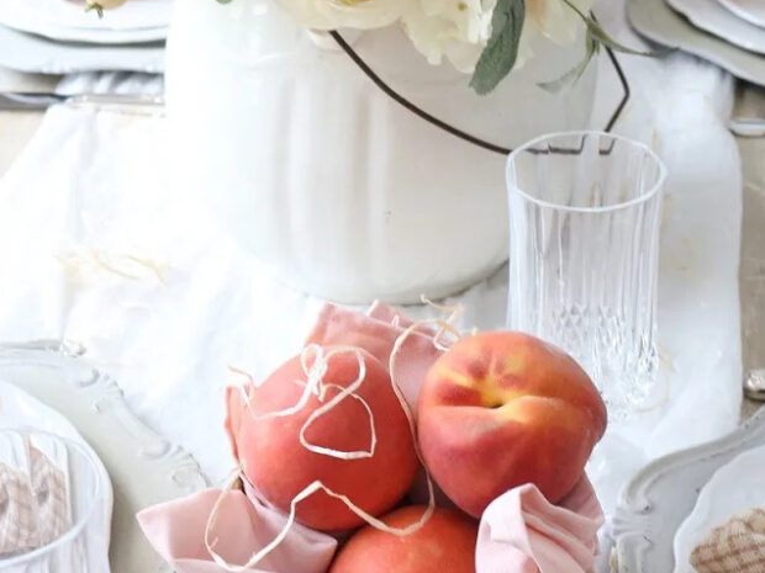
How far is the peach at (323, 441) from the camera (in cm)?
61.6
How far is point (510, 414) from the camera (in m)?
0.611
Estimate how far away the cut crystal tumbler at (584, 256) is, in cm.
76.9
